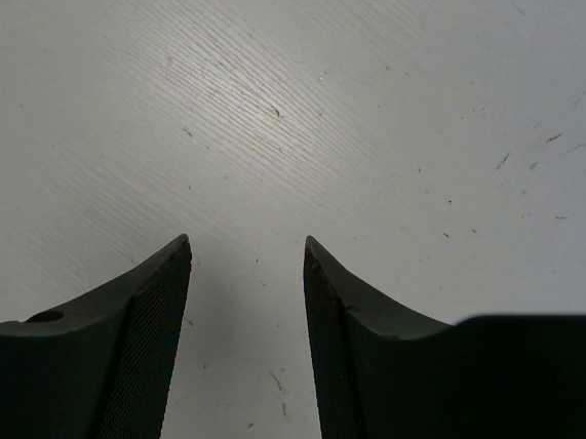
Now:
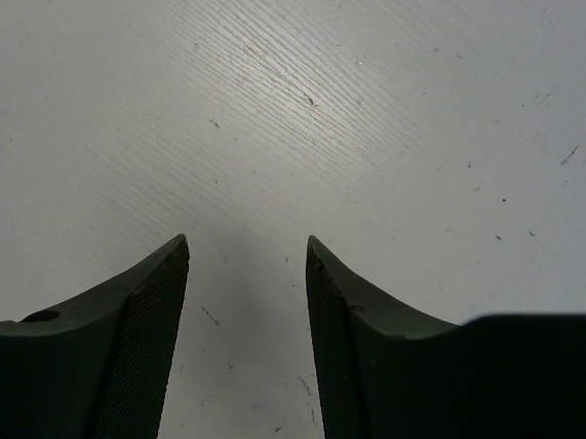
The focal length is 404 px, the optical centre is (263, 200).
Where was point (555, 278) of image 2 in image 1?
[495, 270]
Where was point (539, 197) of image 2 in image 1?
[479, 198]
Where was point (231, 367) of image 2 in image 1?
[205, 366]
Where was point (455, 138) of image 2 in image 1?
[406, 147]
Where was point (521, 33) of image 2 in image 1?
[459, 55]
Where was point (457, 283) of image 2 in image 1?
[412, 278]
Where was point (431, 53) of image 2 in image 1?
[383, 71]
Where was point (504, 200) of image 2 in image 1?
[450, 201]
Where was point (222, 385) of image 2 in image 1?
[196, 384]
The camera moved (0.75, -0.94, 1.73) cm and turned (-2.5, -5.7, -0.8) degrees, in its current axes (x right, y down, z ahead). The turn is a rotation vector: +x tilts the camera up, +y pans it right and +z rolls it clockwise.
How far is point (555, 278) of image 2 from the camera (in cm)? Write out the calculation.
Match in image 1: (495, 270)
Lens distortion: small
Without the rotation = (495, 270) rotated by (2.5, 5.7, 0.8) degrees = (549, 260)
Disparity in y = 260 − 278 = -18 px
Pixels from centre = 260 − 200 = 60 px
Depth = (focal length × move down − pixels from centre × move ahead) / disparity = (404 × (-0.94) − 60 × 1.73) / (-18) = (-379.76 − 103.8) / (-18) = -483.56 / (-18) = 26.9 cm
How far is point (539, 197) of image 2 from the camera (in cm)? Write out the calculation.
Match in image 1: (479, 198)
Lens distortion: small
Without the rotation = (479, 198) rotated by (2.5, 5.7, 0.8) degrees = (534, 183)
Disparity in y = 183 − 197 = -14 px
Pixels from centre = 183 − 200 = -17 px
Depth = (focal length × move down − pixels from centre × move ahead) / disparity = (404 × (-0.94) − (-17) × 1.73) / (-14) = (-379.76 − (-29.41)) / (-14) = -350.35 / (-14) = 25.0 cm
